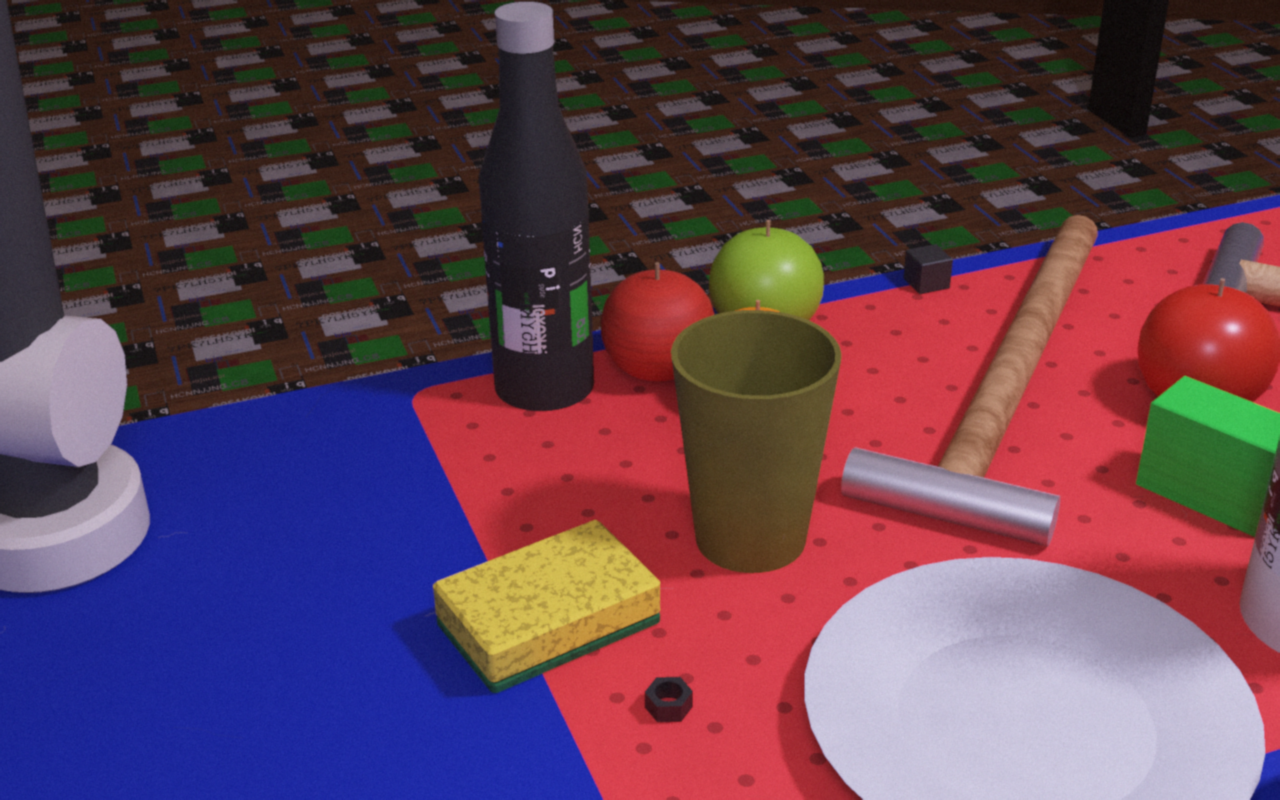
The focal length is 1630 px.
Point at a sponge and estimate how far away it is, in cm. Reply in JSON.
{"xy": [546, 605], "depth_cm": 76.4}
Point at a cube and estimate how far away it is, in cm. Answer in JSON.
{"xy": [928, 269], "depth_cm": 105.0}
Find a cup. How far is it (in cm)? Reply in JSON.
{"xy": [752, 436], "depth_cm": 76.6}
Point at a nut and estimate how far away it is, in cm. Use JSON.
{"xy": [668, 691], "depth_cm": 74.8}
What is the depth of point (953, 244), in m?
2.397
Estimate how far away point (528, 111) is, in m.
0.863
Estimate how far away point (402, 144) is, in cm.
272.2
